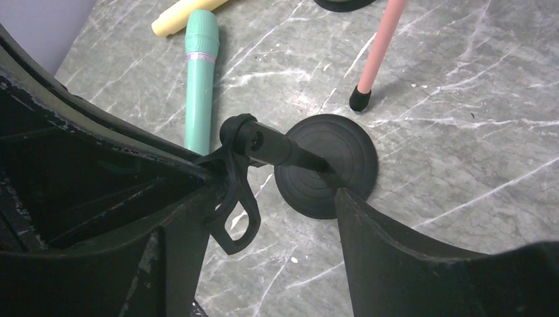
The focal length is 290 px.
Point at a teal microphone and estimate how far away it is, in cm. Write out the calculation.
Pixel: (202, 30)
Opposite edges: (186, 82), (212, 82)
Apparent size = 212 - 186 = 26 px
Actual size ≈ 3.4 cm
Depth = focal length · actual size / apparent size = 290 · 3.4 / 26 = 37.9 cm
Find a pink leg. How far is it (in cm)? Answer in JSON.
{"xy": [387, 29], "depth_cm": 23.1}
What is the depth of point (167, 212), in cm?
10.3
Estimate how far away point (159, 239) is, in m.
0.088
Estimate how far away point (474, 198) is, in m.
0.261
